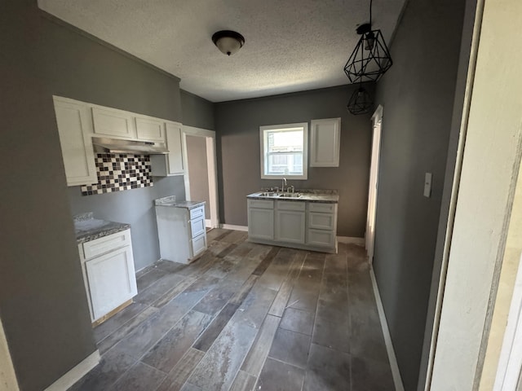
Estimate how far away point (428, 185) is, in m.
1.035
